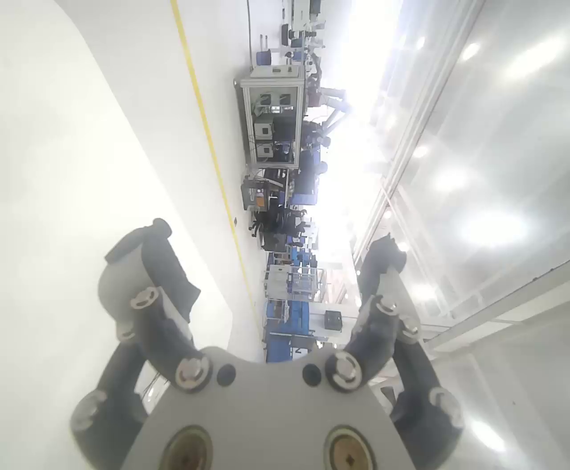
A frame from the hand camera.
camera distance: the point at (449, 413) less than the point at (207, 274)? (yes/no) yes
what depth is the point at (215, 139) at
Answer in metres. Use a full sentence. In camera coordinates, the point at (215, 139) has a depth of 2.22 m.
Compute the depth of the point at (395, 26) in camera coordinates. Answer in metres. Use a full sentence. From the lens, the point at (395, 26) is about 4.96 m away.
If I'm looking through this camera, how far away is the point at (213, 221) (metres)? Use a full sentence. The distance between the lens and the point at (213, 221) is 2.32 m.
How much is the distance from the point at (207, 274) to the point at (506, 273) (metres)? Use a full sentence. The vector from the point at (207, 274) to the point at (506, 273) has a length of 4.70 m.
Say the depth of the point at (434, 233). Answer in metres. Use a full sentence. The point at (434, 233) has a depth from the camera of 4.42 m.
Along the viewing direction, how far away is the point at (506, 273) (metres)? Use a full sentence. The point at (506, 273) appears at a camera distance of 3.17 m.
